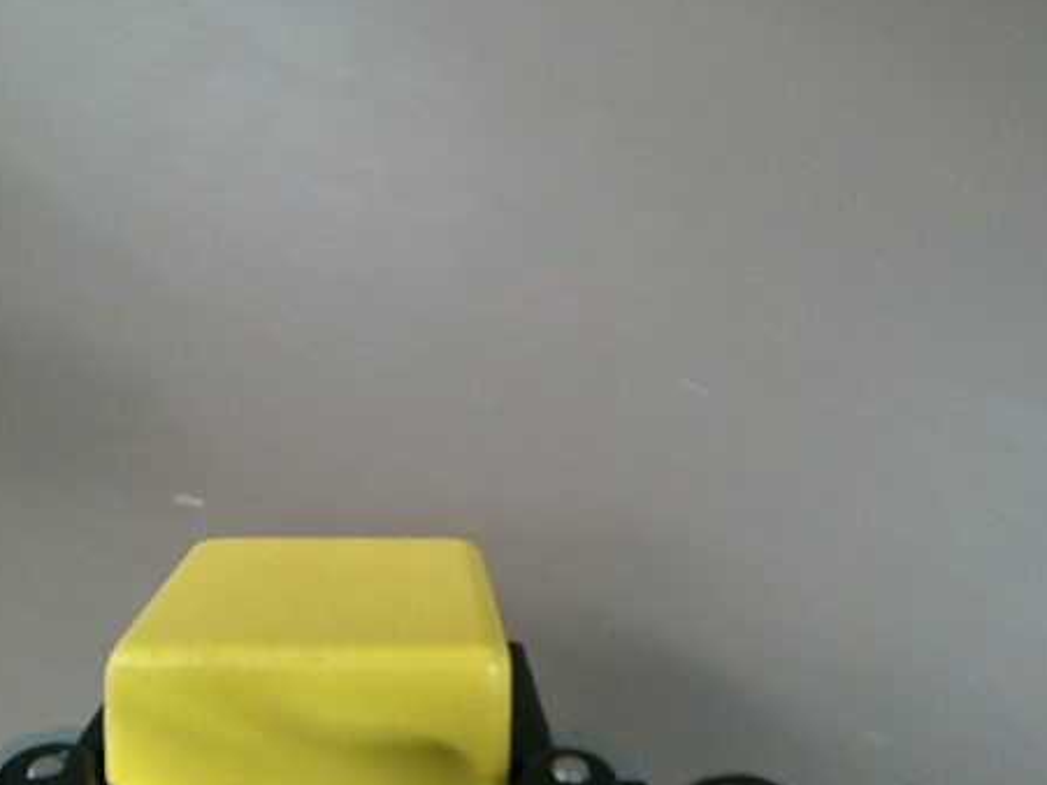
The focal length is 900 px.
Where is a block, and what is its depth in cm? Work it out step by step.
Position in the image: (307, 690)
Opposite edges: (105, 728), (509, 728)
Size in pixels = 509 - 105 = 404 px
Physical size ≈ 5.2 cm
Distance = focal length · physical size / size in pixels = 900 · 5.2 / 404 = 11.6 cm
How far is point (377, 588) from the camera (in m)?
0.14
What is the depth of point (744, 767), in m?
0.32
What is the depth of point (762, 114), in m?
0.31
